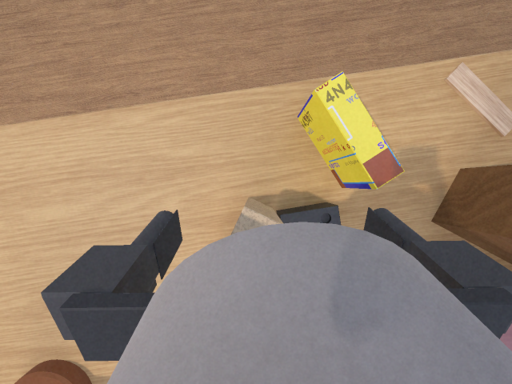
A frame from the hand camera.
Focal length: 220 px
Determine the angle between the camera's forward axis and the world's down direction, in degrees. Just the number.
2

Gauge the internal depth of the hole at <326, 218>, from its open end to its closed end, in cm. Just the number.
0.5

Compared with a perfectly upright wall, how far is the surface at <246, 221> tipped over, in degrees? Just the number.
90

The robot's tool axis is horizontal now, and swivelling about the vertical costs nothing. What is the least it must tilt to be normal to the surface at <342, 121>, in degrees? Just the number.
89

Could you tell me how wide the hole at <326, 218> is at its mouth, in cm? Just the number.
1.1

